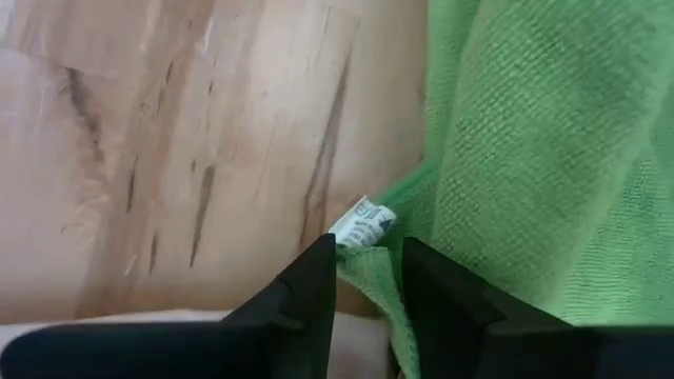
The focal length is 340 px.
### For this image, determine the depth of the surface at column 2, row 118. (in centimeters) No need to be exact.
Approximately 10 cm.

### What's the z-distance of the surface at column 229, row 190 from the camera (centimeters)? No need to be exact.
Approximately 12 cm.

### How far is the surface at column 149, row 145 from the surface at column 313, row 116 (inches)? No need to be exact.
Approximately 2 in.

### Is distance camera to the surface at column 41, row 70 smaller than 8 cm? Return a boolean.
False

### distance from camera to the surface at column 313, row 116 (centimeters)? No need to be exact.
Approximately 13 cm.

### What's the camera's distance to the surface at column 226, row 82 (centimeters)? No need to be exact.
Approximately 12 cm.

